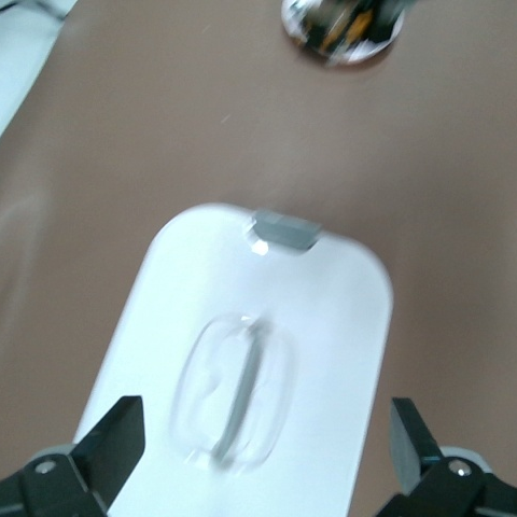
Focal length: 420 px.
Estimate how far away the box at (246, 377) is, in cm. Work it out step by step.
Real span ≈ 24.0 cm
Endpoints: (109, 346), (372, 407)
Span in the image = √((372 − 109)² + (407 − 346)²) = 270 px
Depth = focal length × real span ÷ span in the image = 420 × 24.0 ÷ 270 = 37.3 cm
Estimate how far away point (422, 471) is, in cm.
11.4
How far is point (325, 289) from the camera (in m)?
0.39
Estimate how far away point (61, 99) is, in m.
0.60
